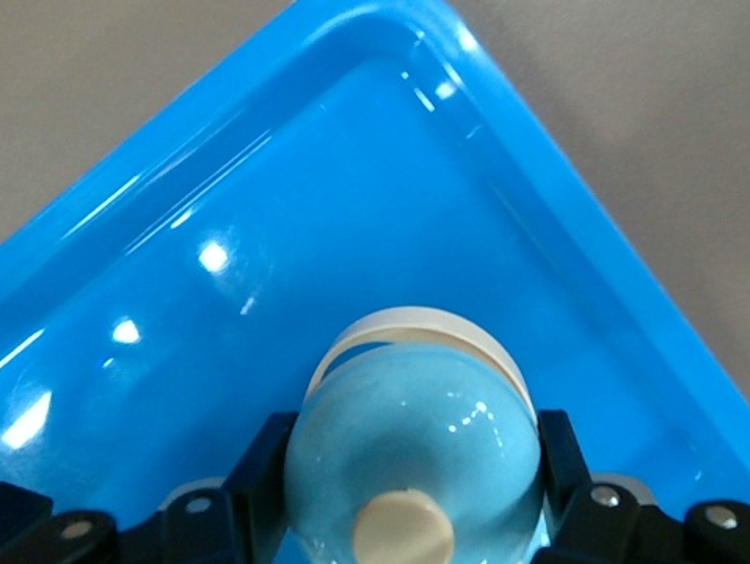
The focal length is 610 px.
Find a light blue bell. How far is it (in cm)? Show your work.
Position in the image: (415, 443)
Endpoints: (287, 448), (540, 448)
Apparent span = 540 − 287 = 253 px
True span ≈ 5.5 cm
Distance = focal length × true span ÷ apparent span = 610 × 5.5 ÷ 253 = 13.3 cm
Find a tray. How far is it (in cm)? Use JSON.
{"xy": [579, 197], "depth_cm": 20.6}
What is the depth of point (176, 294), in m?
0.235
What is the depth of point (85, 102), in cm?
22.7
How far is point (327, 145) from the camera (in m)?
0.230
